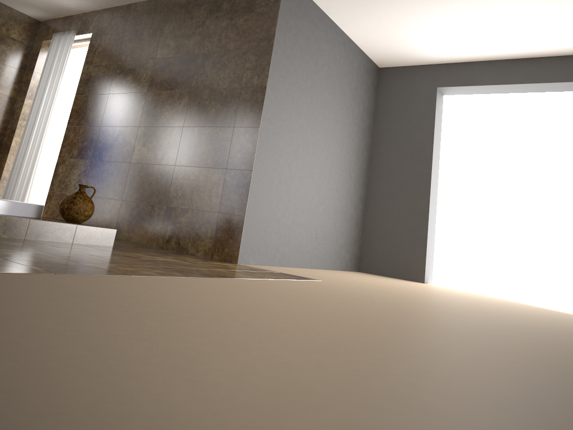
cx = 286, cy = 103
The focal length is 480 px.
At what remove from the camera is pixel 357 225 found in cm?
551

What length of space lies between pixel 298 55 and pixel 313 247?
1836 mm

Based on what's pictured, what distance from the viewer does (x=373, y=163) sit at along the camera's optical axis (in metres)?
5.83

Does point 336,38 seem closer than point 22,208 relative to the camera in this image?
No

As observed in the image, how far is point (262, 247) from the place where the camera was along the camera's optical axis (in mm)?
3927

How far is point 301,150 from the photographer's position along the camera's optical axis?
4.49 m

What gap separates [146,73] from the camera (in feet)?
16.1

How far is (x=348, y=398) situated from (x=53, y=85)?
5.70 metres

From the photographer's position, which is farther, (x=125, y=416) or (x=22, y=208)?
(x=22, y=208)

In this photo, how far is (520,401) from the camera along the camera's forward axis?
0.92 meters

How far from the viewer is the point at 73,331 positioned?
0.93m

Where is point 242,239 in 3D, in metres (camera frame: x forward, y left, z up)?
(3.71, 0.34, -1.04)

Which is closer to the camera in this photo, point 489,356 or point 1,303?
point 1,303

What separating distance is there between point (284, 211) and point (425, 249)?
193cm

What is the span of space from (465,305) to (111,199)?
3.23m

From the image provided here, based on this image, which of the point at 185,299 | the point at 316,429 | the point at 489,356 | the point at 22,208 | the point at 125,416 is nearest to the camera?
the point at 125,416

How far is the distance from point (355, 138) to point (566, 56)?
7.76 feet

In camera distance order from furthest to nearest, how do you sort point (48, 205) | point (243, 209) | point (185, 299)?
point (48, 205), point (243, 209), point (185, 299)

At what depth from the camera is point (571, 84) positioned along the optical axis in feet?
16.5

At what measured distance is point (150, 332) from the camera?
1.02 meters

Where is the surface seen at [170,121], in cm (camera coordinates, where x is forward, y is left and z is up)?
(450, 108, -17)

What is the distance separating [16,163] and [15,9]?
1.97m

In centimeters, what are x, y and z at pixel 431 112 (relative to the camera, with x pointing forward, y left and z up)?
(566, -169, -10)
